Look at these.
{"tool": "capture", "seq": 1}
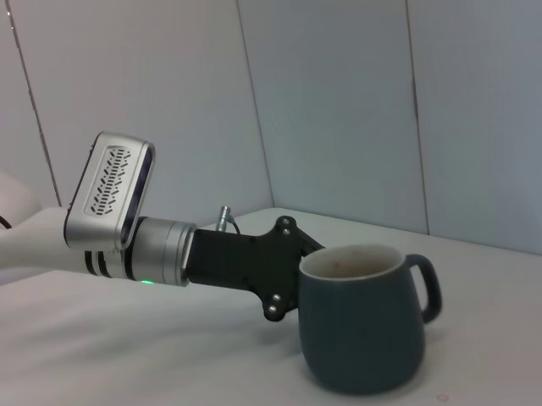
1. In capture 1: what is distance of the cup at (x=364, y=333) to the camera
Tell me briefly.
Depth: 35.3 centimetres.
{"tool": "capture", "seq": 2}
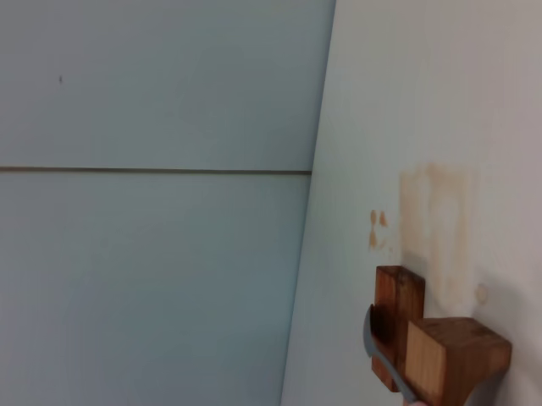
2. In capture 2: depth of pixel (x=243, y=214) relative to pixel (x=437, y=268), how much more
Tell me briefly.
The gap is 26.1 centimetres.
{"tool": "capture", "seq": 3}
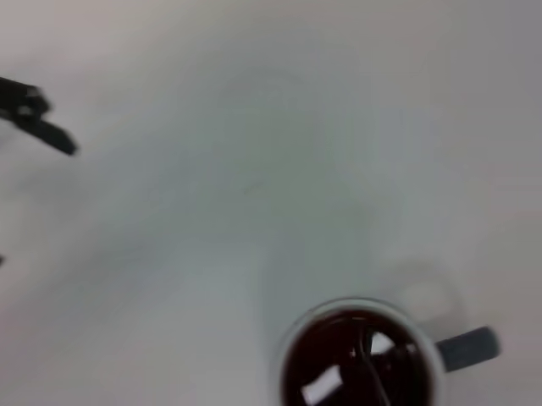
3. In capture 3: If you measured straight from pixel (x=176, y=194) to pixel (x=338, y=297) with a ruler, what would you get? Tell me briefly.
roughly 13.9 centimetres
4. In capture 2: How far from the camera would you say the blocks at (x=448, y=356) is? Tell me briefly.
It's roughly 19.1 centimetres from the lens.
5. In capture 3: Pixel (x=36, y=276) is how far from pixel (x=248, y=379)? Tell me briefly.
I get 16.9 centimetres.
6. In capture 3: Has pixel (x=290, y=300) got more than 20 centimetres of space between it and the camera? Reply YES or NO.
YES
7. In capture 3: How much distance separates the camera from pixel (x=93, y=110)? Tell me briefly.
Roughly 40.8 centimetres.
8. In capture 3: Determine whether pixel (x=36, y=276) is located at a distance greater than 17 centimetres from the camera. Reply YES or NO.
YES
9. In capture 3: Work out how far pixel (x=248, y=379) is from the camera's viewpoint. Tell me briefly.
It's about 32.8 centimetres away.
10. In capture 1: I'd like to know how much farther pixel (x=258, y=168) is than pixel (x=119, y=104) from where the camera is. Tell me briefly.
13.8 centimetres behind.
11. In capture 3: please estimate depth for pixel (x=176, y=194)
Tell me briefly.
It's roughly 37.5 centimetres from the lens.
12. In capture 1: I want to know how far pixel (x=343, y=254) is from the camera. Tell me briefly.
41.3 centimetres.
